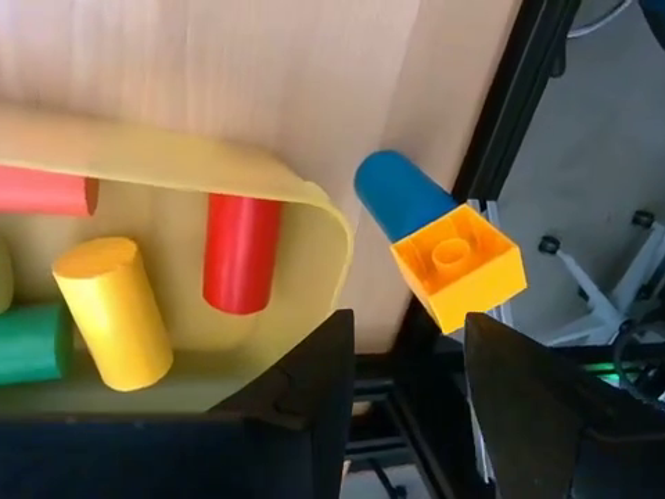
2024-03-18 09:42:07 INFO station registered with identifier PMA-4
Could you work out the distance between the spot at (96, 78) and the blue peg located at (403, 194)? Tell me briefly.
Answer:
120 mm or so.
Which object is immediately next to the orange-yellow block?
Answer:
The blue cylinder.
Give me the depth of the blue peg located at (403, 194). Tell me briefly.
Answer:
Estimated at 179 mm.
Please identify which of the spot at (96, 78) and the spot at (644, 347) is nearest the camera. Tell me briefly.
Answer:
The spot at (96, 78) sits closer.
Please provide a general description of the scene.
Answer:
A pale yellow container holding several coloured cylinders rests on a light wooden surface, viewed from above past two dark gripper fingers. A blue cylinder and an orange-yellow block are outside the container, near the dark edge of the surface. A grey floor and parts of furniture are visible in the background.
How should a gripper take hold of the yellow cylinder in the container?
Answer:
Close the jaws gently across its curved sides and lift it clear of the container wall before moving it away.
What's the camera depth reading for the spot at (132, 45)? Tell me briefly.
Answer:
Looks like 161 mm.
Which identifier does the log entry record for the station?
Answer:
PMA-4
